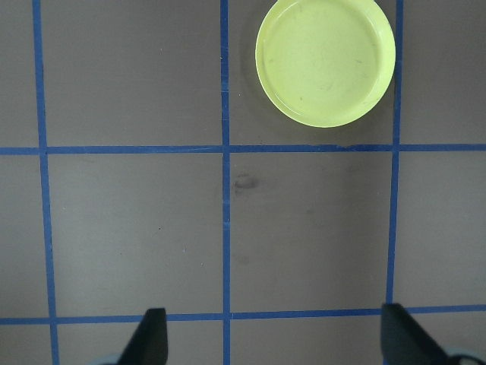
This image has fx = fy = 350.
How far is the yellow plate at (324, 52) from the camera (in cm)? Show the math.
Actual span ≈ 18.4 cm
Edge pixels: (256, 63), (394, 63)
Span in pixels = 394 - 256 = 138 px
Distance from the camera = focal length · actual span / span in pixels = 350 · 18.4 / 138 = 46.7 cm
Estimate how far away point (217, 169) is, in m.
0.485
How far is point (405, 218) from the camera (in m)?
0.506
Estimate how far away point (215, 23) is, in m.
0.464
